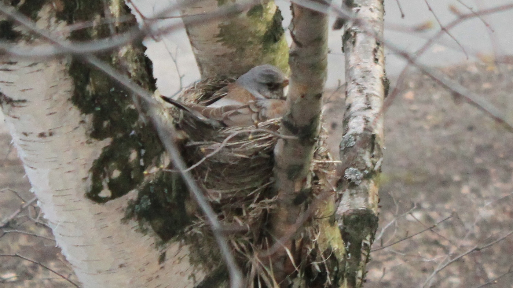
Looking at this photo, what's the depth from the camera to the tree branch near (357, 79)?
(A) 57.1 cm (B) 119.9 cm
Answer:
(B)
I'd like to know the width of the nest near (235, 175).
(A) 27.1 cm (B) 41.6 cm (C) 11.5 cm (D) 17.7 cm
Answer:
(D)
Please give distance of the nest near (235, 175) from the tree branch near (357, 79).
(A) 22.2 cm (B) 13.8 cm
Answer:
(A)
